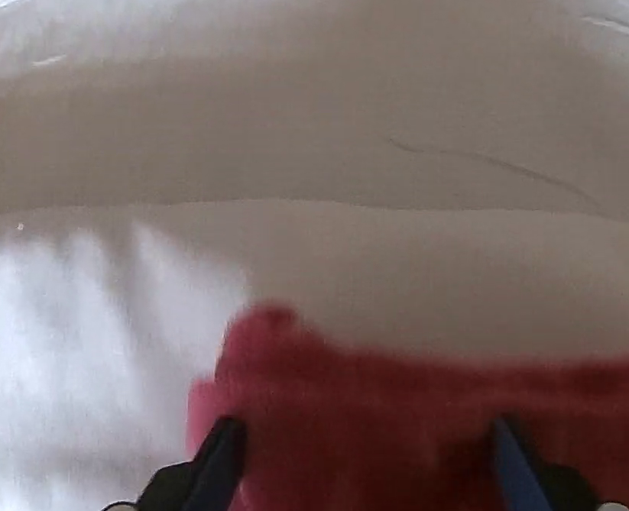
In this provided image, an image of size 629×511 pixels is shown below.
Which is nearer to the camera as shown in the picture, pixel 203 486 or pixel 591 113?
pixel 203 486

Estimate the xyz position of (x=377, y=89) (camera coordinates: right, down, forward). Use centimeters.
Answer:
(6.8, -19.1, 51.7)

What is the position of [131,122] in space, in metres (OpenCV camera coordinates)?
(-0.194, -0.142, 0.461)

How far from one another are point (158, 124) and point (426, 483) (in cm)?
44.1

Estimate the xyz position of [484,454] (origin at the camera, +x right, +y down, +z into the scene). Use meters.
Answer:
(0.048, 0.057, 0.121)

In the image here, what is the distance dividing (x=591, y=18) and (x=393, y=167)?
2.250ft

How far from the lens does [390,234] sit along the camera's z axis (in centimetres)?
21.9

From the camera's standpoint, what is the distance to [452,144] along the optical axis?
475 millimetres

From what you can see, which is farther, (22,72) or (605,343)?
(22,72)

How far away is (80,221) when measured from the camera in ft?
0.699

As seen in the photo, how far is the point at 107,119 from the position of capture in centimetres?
46.3

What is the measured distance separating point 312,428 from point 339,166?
0.342m

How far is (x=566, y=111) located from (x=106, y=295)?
1.920ft

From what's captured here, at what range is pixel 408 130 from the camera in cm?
48.0

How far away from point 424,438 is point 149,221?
0.516 ft

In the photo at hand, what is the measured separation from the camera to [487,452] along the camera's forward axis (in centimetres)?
12.1

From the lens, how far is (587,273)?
8.51 inches

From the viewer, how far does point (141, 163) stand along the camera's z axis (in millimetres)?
428

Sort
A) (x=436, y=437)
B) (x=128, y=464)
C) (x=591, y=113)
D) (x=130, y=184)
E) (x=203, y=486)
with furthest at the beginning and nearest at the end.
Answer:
(x=591, y=113), (x=130, y=184), (x=128, y=464), (x=436, y=437), (x=203, y=486)

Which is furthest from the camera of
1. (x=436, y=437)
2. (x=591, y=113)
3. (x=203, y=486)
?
(x=591, y=113)

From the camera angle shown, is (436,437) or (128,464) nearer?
(436,437)

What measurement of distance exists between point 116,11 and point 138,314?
2.030 ft

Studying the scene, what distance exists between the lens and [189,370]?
182 mm
